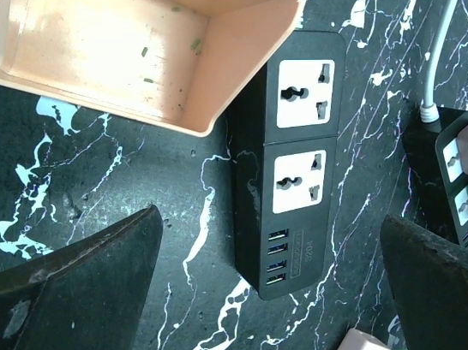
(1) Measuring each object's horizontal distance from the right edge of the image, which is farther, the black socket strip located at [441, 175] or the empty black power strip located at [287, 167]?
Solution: the empty black power strip
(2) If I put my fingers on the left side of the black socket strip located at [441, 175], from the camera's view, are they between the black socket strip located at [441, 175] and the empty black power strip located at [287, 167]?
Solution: yes
